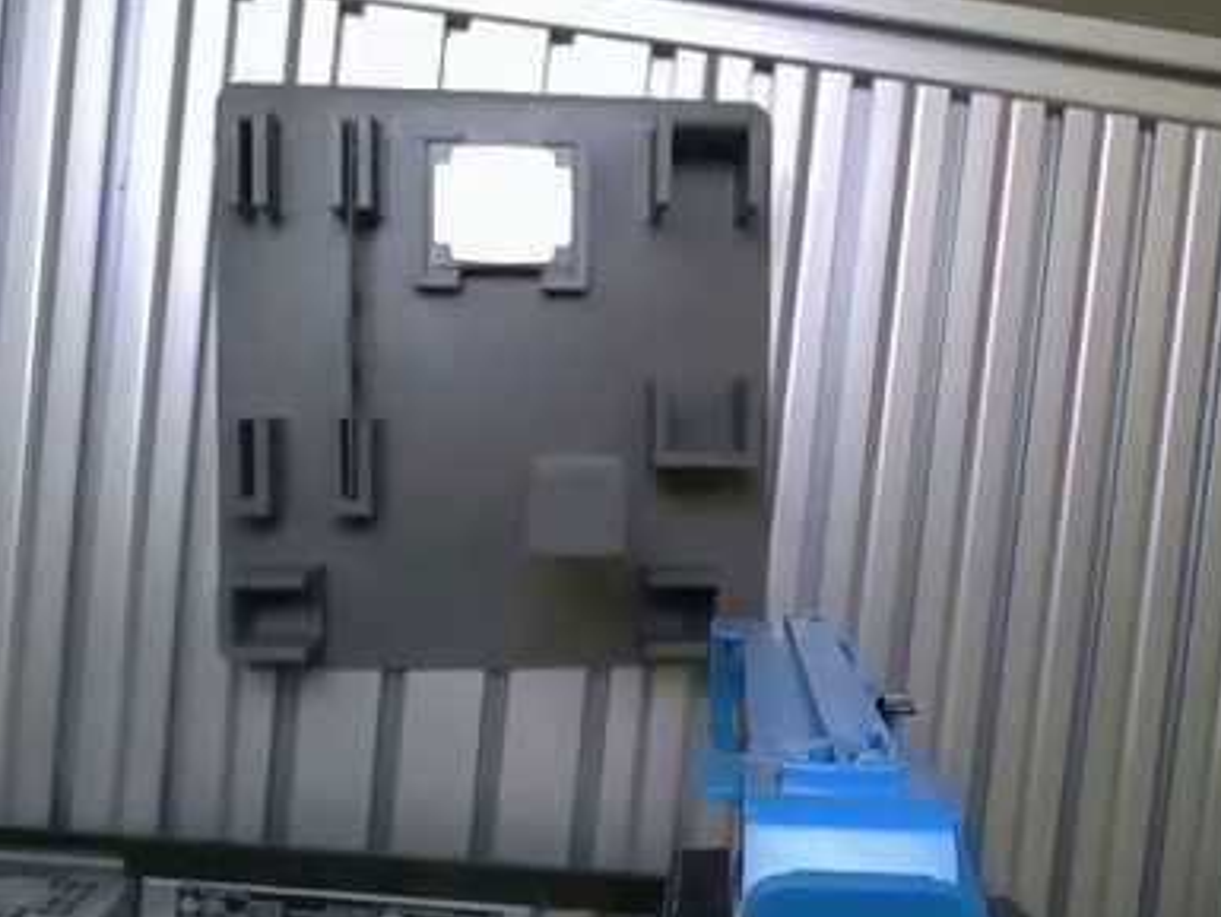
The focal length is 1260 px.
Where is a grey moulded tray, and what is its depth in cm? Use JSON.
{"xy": [493, 303], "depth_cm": 47.2}
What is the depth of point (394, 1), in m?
0.472
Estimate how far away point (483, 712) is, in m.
0.483
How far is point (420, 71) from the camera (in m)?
0.472
